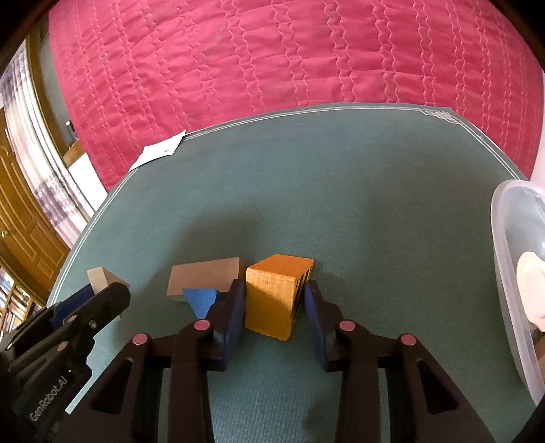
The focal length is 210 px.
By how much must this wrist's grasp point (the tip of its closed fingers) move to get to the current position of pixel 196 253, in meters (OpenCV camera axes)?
(-0.069, -0.016, 0.048)

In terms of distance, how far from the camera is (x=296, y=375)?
96 mm

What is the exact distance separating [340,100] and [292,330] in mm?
436

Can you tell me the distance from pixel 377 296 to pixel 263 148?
24.1 centimetres

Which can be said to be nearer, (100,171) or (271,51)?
(271,51)

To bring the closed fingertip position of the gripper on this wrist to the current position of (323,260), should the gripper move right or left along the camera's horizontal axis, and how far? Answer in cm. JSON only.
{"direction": "right", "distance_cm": 3.5}

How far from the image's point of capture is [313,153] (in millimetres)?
241

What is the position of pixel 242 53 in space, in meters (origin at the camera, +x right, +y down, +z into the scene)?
(-0.064, -0.370, 0.319)

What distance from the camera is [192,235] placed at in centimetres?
19.4

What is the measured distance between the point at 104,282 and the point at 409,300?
19.8cm

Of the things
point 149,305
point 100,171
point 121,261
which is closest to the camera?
point 149,305

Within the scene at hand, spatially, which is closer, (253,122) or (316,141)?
(316,141)

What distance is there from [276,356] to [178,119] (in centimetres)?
54.5

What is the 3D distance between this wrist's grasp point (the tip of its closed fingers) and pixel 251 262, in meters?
0.035

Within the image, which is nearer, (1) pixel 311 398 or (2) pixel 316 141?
(1) pixel 311 398

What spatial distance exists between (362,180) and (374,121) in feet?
0.560

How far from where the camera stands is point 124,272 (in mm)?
183

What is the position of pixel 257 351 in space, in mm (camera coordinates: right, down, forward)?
(-9, 72, 111)

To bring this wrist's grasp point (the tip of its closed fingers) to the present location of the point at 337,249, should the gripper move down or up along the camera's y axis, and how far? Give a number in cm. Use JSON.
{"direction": "up", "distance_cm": 2.3}

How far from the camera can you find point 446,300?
0.096 m

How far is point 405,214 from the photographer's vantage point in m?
0.151

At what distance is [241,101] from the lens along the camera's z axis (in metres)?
0.399

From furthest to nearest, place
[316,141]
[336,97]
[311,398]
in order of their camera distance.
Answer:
[336,97]
[316,141]
[311,398]

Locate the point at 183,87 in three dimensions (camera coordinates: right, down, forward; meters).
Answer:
(-0.212, -0.340, 0.381)

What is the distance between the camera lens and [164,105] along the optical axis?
0.414 m

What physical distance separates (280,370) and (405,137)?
0.307 metres

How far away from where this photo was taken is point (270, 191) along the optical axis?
0.688 ft
